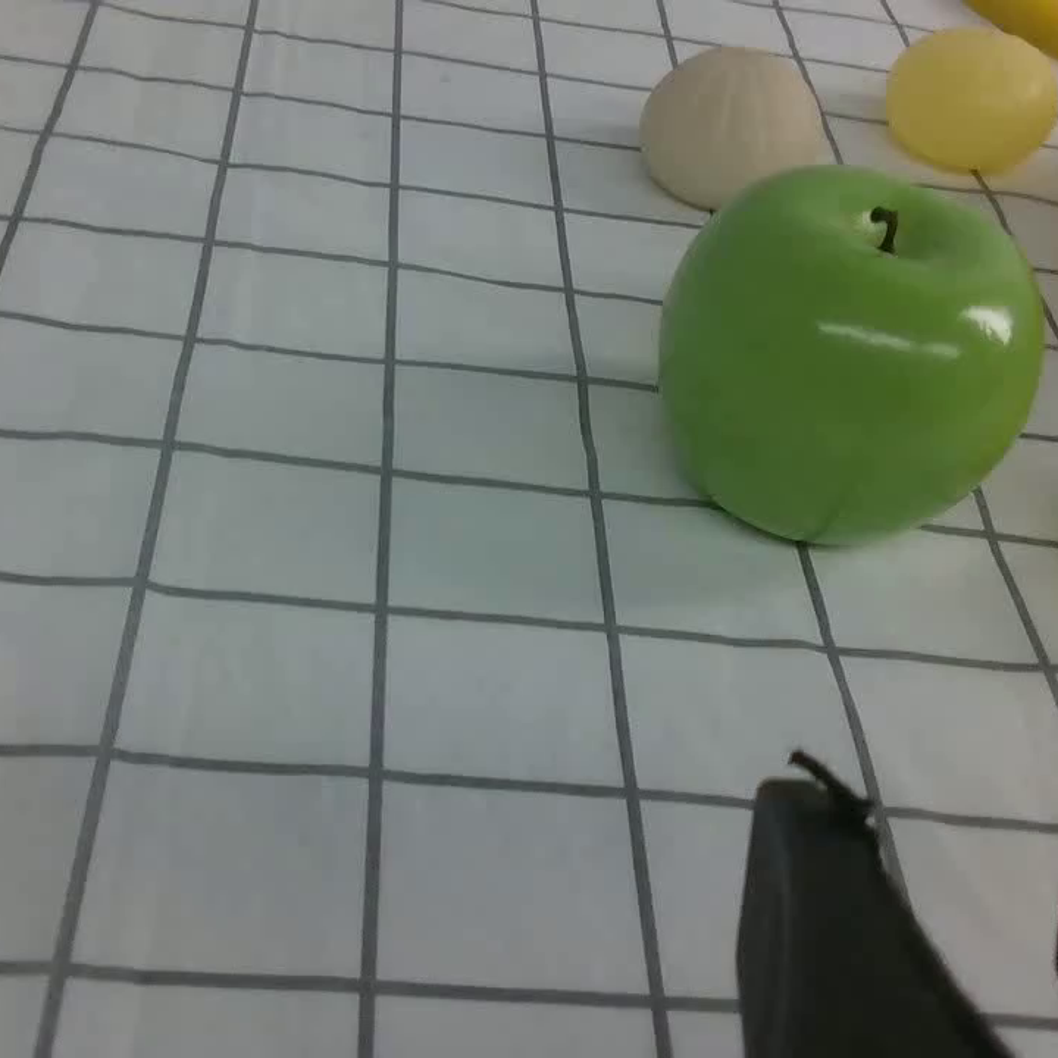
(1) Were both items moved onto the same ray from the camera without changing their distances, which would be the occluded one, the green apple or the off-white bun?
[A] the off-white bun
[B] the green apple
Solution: A
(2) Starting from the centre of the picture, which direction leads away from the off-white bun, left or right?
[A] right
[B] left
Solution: B
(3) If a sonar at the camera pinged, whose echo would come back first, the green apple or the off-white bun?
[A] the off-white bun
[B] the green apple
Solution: B
